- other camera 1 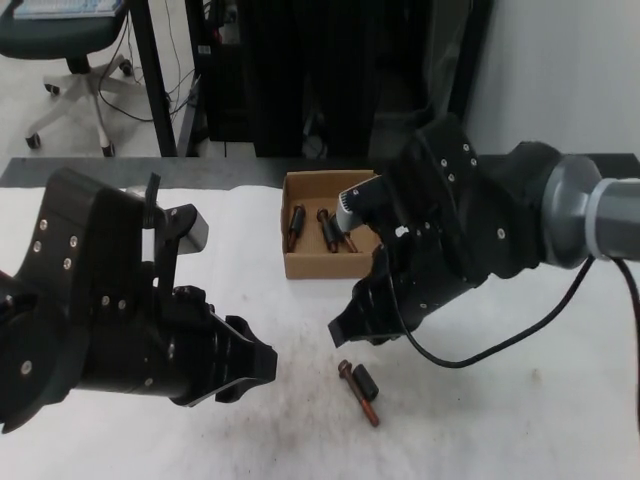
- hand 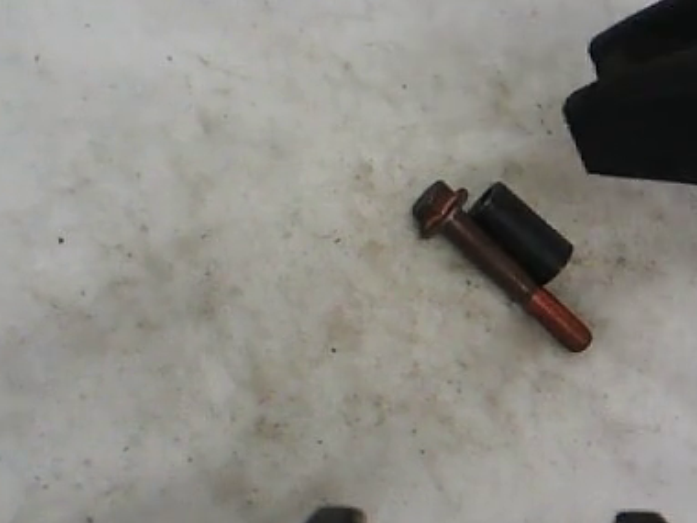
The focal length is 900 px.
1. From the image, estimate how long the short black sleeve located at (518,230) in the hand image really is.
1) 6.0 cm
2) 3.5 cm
2
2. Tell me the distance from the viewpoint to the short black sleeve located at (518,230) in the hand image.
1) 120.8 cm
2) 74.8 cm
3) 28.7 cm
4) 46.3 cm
3
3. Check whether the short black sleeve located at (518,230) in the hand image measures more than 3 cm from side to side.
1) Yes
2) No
2
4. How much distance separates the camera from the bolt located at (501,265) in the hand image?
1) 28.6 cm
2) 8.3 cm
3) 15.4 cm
1
